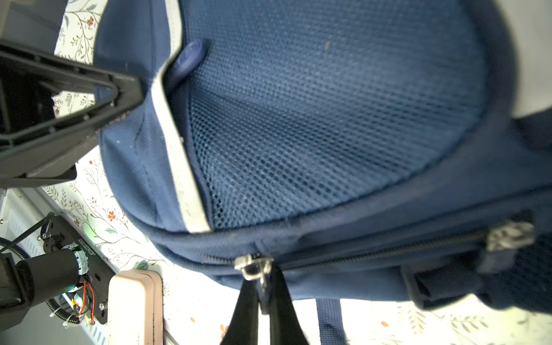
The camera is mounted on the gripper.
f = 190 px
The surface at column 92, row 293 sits 11.9 inches from the camera.
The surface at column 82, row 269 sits 11.9 inches from the camera.
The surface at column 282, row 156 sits 2.5 inches from the camera.
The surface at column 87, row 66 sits 3.9 inches from the camera.
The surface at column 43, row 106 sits 4.4 inches from the camera.
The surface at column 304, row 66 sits 2.5 inches from the camera.
